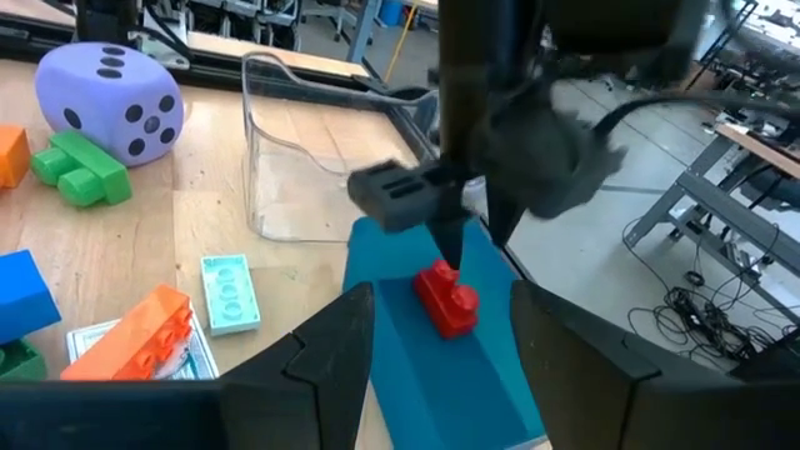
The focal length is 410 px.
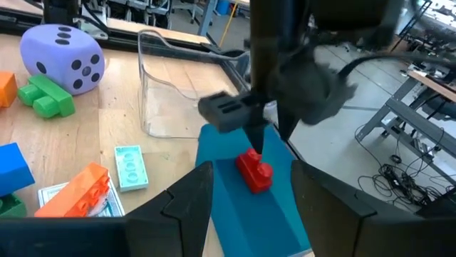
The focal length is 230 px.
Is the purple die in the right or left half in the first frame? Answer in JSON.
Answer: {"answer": "left"}
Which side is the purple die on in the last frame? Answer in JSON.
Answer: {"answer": "left"}
